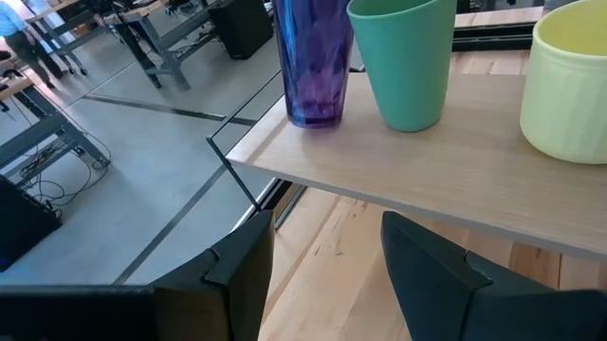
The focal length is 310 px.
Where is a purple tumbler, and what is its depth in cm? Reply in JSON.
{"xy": [313, 22], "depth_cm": 27.1}
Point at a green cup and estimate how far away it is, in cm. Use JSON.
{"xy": [403, 27], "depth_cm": 22.0}
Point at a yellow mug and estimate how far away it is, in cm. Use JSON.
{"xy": [563, 110], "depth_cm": 20.1}
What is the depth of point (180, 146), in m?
2.430
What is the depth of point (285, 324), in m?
0.357
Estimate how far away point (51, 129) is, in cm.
248.1
